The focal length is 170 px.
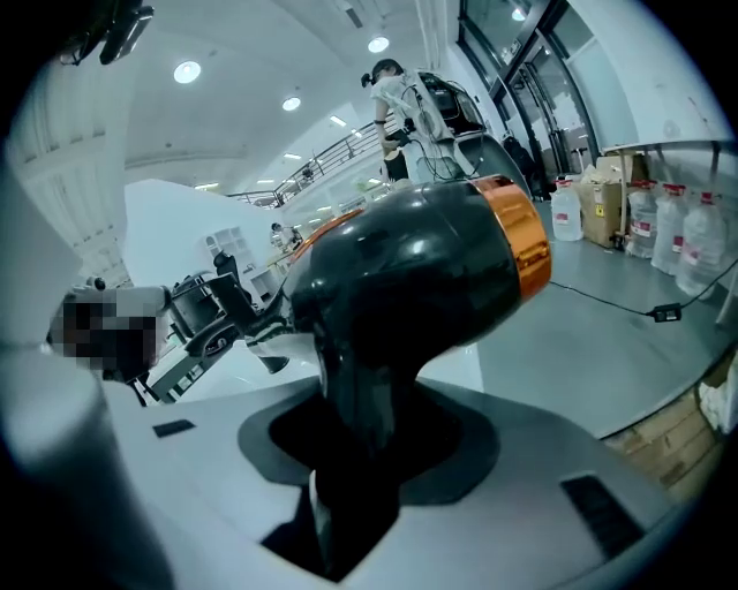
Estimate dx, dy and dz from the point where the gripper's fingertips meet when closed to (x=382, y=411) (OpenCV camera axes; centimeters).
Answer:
(1.3, 0.4, -3.5)

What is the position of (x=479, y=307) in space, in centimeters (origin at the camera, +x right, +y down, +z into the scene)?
(5.0, 0.8, 7.2)

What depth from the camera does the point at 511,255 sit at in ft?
0.23

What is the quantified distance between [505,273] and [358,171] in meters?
6.27

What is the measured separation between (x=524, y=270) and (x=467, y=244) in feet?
0.11

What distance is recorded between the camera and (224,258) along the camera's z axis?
189.6 centimetres

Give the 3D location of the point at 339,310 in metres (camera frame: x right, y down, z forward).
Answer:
(-0.013, 0.009, 0.075)

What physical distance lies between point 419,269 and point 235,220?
16.635 ft

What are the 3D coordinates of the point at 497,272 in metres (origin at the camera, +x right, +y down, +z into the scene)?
(0.060, -0.009, 0.070)

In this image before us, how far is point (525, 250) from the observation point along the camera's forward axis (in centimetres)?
6.8

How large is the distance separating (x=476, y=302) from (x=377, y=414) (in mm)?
69

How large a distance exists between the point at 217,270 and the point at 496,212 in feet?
9.59

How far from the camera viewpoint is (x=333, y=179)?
16.815 feet

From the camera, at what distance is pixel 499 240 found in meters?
0.07

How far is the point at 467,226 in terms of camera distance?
0.07 meters

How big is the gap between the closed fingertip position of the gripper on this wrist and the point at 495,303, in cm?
8.8

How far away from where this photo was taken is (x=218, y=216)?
307.4 cm

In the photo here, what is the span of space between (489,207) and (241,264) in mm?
4522

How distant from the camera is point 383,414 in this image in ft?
0.23

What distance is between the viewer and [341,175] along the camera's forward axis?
505.6cm
